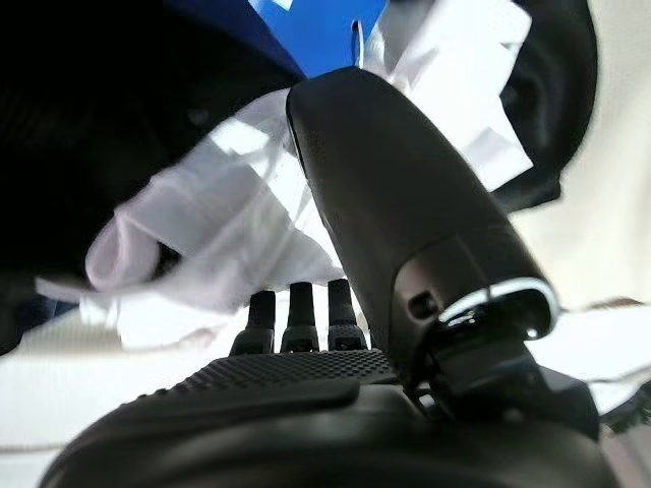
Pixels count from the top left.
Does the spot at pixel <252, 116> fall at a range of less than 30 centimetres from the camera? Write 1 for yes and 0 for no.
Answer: 1
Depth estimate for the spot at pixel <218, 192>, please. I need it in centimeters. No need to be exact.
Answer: 14 centimetres
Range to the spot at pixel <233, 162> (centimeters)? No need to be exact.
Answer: 14 centimetres
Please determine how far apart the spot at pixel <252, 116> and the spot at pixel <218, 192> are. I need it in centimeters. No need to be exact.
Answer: 4 centimetres
